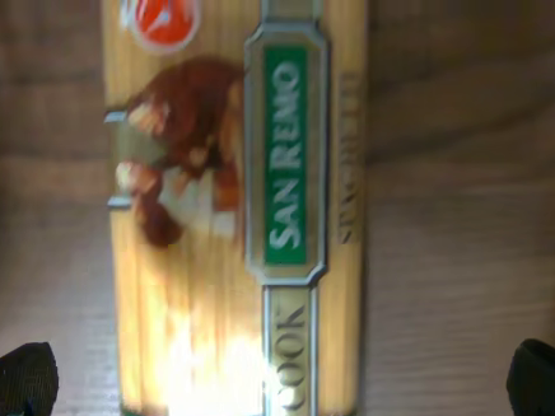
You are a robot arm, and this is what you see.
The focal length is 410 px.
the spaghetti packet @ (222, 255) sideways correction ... left: 21 mm
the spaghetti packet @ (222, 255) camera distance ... 131 mm
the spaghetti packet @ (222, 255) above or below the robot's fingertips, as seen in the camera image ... above
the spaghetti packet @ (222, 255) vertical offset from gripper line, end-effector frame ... up: 9 mm
